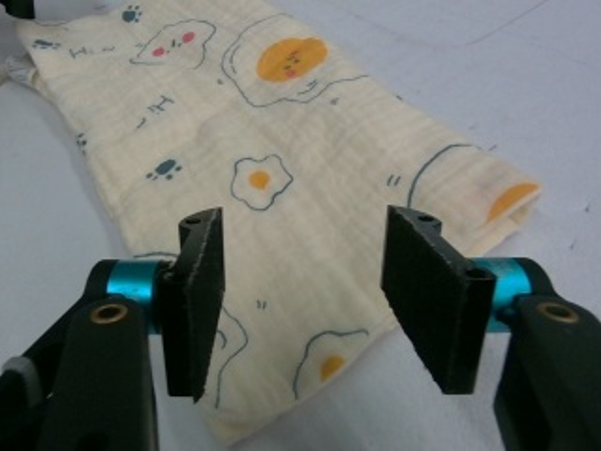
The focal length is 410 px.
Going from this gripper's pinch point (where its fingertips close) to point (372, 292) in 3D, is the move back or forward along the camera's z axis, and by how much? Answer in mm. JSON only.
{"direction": "forward", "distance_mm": 33}

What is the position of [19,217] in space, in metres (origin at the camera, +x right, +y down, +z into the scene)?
(-0.137, -0.004, 0.187)

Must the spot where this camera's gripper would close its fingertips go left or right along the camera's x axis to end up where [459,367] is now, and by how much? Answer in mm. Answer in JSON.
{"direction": "right", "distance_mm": 30}

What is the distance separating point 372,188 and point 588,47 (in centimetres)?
14.8

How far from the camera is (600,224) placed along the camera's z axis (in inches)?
6.21

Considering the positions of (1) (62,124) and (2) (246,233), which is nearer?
(2) (246,233)

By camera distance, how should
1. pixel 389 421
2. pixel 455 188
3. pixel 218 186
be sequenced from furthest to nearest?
pixel 218 186 → pixel 455 188 → pixel 389 421

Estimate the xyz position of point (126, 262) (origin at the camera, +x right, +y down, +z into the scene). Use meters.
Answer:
(-0.035, 0.007, 0.079)

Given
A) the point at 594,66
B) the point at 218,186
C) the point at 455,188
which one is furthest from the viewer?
the point at 594,66

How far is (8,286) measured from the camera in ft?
0.54

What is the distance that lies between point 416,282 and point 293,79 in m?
0.14

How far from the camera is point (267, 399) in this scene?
0.425 ft

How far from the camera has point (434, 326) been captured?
0.08 meters

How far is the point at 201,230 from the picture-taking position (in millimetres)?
90

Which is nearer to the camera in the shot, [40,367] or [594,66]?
[40,367]

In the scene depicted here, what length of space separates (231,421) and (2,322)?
105mm

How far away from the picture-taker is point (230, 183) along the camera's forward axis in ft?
0.60

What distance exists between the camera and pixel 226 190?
18.2cm

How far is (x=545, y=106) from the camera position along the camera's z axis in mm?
196

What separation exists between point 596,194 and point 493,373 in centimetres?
8.6

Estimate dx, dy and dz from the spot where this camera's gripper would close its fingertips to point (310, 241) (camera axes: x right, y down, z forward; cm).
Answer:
(0.6, 0.0, 4.9)

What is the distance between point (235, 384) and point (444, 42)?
0.21 metres

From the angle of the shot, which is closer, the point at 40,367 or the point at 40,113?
the point at 40,367

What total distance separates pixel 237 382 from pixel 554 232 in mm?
126

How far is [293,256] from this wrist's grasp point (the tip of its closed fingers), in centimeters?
4.6

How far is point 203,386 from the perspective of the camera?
78mm

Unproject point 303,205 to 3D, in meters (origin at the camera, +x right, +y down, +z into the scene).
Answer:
(0.001, -0.008, 0.171)
